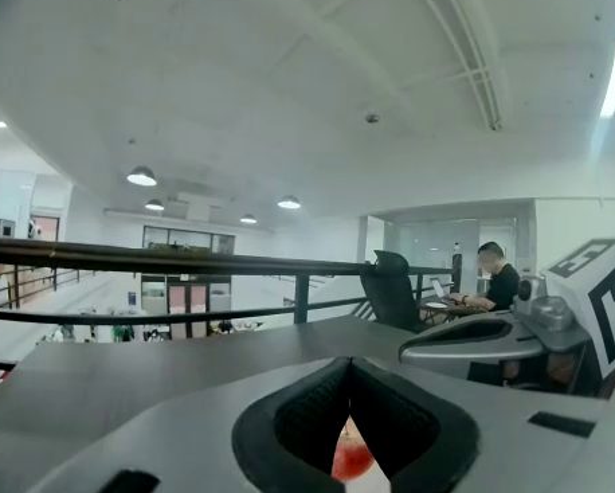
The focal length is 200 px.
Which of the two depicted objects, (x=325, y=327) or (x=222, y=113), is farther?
(x=222, y=113)

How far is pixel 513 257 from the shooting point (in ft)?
10.273

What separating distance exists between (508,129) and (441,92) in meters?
1.368

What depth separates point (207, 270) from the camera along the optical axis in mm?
720

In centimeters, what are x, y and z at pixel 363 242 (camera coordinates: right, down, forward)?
(131.2, -10.4, 466.9)

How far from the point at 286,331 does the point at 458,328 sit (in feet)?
2.249

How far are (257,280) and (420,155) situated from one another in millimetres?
5977

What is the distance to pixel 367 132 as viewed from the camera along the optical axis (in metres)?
3.605

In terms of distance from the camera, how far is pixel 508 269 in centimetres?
106.5

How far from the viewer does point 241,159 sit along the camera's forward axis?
4784 mm

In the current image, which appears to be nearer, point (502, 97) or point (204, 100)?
point (502, 97)

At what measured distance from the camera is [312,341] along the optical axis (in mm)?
650

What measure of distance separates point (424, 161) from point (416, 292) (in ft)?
9.220

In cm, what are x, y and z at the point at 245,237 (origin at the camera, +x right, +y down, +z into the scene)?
(-196.8, -30.1, 642.9)

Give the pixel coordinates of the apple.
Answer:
[351, 458]

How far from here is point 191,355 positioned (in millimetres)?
486

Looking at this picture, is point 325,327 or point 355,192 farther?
point 355,192

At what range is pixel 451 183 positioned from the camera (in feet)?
9.559
